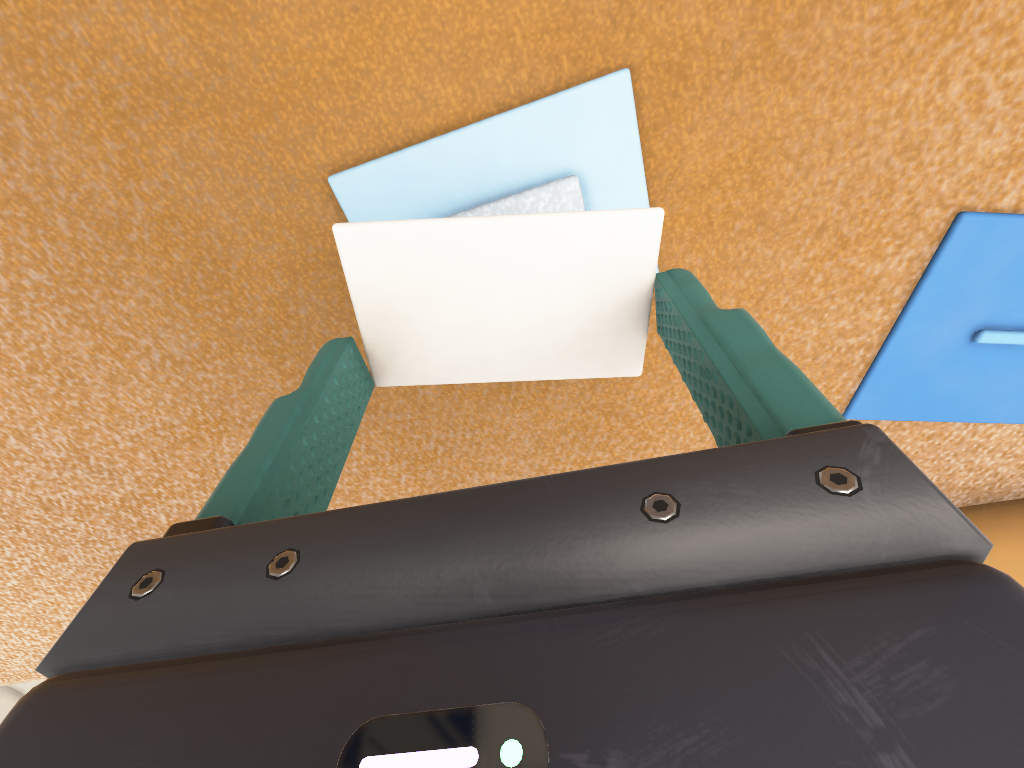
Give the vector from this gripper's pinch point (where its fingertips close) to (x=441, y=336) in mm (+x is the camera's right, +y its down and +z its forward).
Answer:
(-20, 2, -3)

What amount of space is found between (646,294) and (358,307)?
3.37 inches

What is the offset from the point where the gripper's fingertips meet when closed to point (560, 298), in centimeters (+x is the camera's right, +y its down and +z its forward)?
(1.7, -0.9, -1.1)

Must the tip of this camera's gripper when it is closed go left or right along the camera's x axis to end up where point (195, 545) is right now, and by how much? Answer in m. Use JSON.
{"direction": "left", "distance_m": 0.045}

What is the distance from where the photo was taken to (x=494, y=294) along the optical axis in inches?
5.52

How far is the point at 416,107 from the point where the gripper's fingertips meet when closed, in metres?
0.121

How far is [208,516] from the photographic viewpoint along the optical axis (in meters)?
0.095

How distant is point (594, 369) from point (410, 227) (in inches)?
2.82

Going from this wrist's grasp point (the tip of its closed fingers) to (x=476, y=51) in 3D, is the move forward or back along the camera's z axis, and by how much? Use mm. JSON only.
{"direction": "forward", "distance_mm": 42}

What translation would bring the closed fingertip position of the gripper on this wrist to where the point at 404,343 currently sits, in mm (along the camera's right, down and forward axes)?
(-31, 4, -2)

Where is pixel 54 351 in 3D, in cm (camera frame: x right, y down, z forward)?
(-26.1, -1.9, 27.2)

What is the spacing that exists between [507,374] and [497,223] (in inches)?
1.95

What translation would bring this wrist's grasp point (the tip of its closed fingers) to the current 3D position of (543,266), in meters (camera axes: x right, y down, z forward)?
(0.011, -0.017, -0.017)

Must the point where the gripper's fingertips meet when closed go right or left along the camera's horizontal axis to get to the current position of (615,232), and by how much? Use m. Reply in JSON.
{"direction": "right", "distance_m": 0.030}

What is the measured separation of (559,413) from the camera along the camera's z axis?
11.90 inches

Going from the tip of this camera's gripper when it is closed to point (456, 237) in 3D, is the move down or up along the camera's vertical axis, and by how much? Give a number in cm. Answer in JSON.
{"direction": "up", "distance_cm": 2.4}

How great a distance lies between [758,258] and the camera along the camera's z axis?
245 mm

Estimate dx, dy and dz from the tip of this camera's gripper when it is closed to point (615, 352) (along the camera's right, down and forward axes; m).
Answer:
(0.035, 0.006, 0.000)

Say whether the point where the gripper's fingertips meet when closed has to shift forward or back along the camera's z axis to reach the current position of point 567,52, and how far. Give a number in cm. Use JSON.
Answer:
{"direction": "forward", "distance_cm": 4.2}

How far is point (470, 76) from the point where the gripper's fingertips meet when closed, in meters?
0.122
